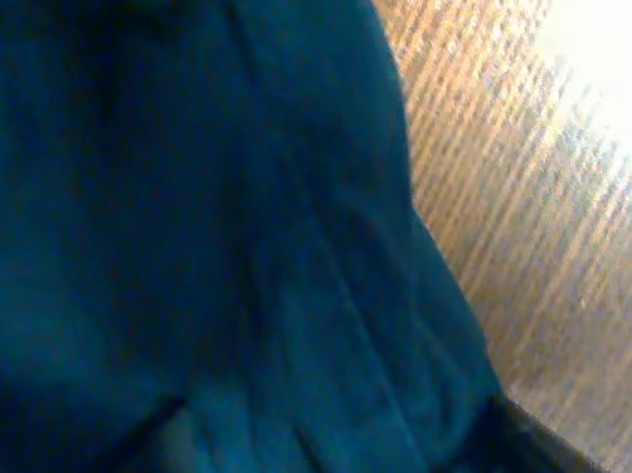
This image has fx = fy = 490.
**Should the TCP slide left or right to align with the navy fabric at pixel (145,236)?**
Left

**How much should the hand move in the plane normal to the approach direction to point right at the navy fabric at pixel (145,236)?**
46 millimetres to the left and 24 millimetres up

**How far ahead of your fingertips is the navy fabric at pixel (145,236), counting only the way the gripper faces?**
Around 35 millimetres

